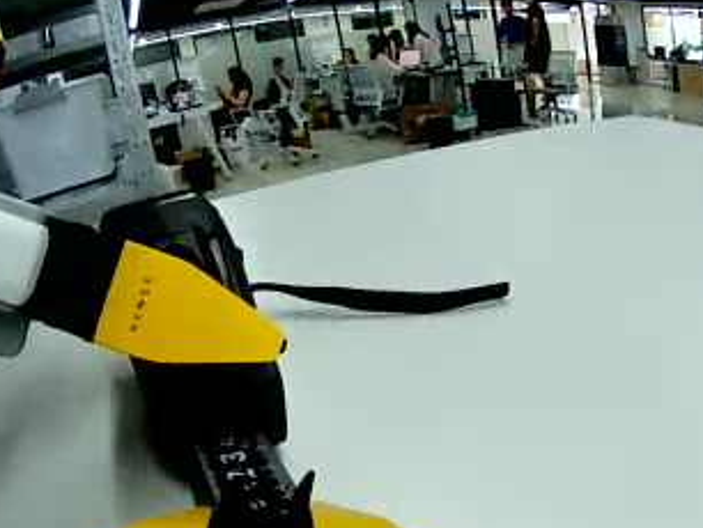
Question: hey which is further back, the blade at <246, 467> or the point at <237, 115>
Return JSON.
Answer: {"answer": "point at <237, 115>"}

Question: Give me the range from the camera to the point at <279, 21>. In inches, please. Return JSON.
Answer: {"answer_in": 214.7}

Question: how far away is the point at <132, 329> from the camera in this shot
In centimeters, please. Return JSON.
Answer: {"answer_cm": 11.0}

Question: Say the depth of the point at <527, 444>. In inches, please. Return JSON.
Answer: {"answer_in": 5.8}

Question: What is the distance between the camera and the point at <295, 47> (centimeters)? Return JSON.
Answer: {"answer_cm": 550.3}

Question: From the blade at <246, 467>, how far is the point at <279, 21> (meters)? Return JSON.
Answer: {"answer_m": 6.197}

